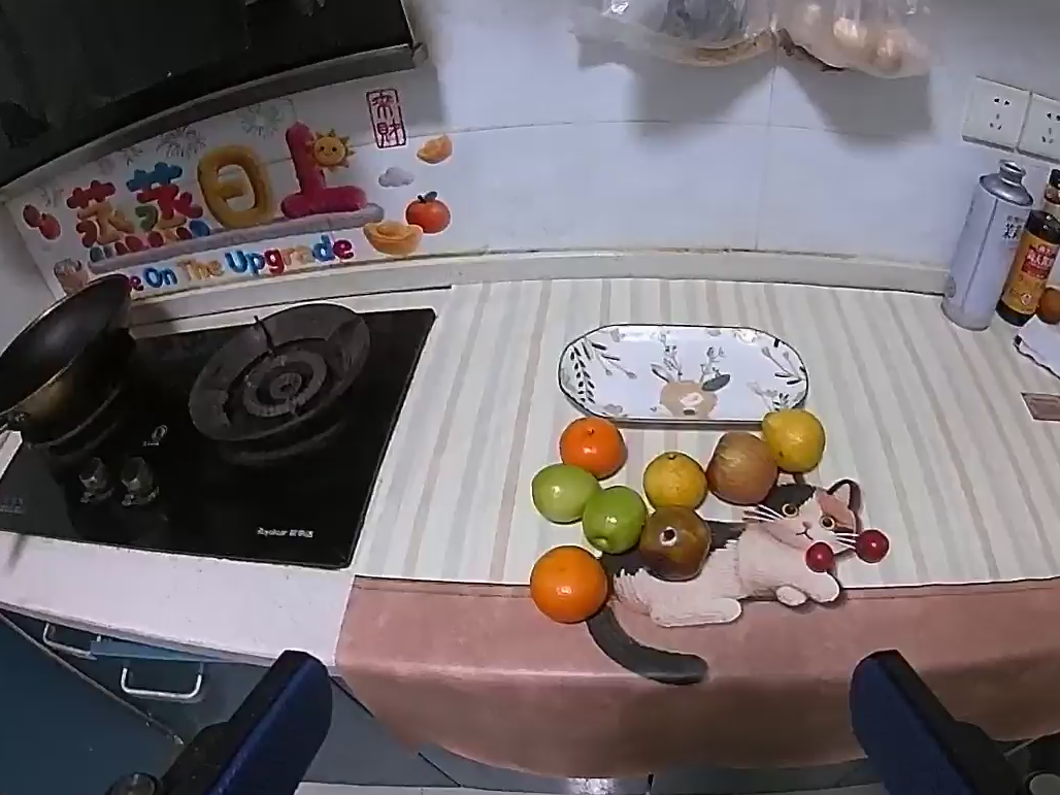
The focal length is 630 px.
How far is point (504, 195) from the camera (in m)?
0.77
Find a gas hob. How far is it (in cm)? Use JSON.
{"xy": [223, 429], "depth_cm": 66.3}
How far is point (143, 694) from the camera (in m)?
0.58
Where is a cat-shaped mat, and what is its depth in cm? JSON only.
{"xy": [748, 558], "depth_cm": 56.7}
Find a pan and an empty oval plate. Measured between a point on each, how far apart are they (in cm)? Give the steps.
Pan: pixel (53, 357), depth ≈ 74.3 cm
Empty oval plate: pixel (684, 373), depth ≈ 71.8 cm
Gap across the image ≈ 98.5 cm
Depth gap = 74.3 − 71.8 = 2.5 cm
Straight-line distance = √(gap across the image² + depth gap²) = √(98.5² + 2.5²) = 98.5 cm
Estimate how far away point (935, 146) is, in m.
0.66
